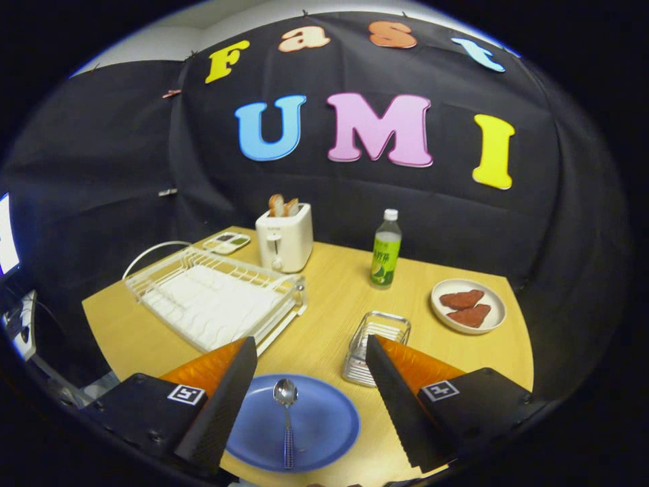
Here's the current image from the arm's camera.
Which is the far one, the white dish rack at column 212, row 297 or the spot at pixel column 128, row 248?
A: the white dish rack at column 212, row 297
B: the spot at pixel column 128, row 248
B: the spot at pixel column 128, row 248
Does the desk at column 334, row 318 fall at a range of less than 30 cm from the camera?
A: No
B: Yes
A: No
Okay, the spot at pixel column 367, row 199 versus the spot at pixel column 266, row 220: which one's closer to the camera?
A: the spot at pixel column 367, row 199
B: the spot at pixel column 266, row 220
B: the spot at pixel column 266, row 220
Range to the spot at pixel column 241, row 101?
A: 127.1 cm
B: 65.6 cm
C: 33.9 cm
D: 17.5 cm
B: 65.6 cm
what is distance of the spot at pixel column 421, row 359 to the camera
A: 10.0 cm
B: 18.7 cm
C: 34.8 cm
A: 10.0 cm
